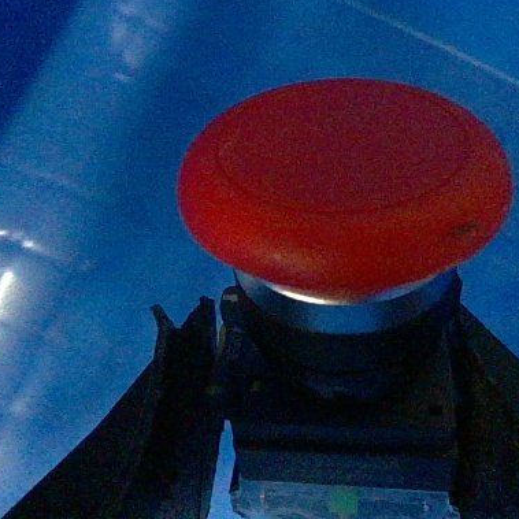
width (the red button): 4 cm
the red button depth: 6 cm
